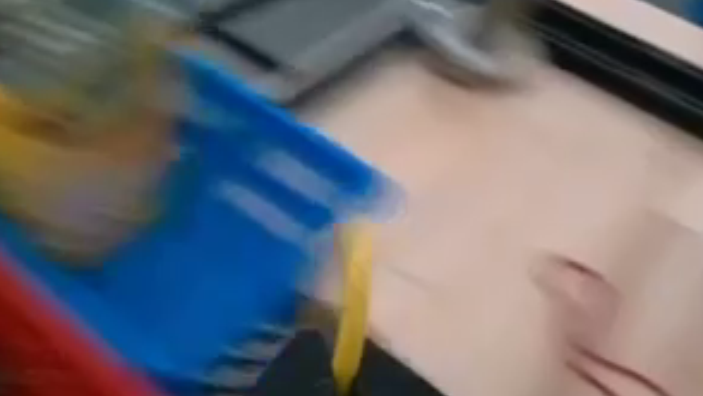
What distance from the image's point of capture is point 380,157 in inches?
23.14

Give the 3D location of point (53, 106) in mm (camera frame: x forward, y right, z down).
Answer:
(229, -91, -28)

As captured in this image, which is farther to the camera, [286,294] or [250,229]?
[250,229]

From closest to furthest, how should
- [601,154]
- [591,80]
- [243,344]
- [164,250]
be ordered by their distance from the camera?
[243,344] < [164,250] < [601,154] < [591,80]

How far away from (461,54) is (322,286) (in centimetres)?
41.9

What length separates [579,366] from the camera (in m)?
0.48

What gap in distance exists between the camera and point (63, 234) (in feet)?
0.85

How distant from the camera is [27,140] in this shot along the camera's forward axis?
227 mm

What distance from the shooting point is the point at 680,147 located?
0.67 m

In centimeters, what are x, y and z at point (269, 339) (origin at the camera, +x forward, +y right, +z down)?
(28.5, -3.1, 5.3)

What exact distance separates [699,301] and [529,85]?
0.24m

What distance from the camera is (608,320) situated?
0.52 meters

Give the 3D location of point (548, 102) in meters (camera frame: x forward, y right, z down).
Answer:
(0.681, 0.162, -0.079)

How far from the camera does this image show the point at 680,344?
1.679ft

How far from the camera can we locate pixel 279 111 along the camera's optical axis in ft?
0.94

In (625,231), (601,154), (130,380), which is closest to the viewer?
(130,380)

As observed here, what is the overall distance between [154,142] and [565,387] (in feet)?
0.99

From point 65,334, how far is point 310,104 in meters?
0.43

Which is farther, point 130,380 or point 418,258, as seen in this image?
point 418,258

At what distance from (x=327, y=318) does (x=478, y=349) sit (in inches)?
7.92

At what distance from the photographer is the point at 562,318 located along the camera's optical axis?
1.664 feet

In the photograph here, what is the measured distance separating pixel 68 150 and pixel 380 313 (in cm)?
27.5

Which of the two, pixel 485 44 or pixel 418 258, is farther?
pixel 485 44
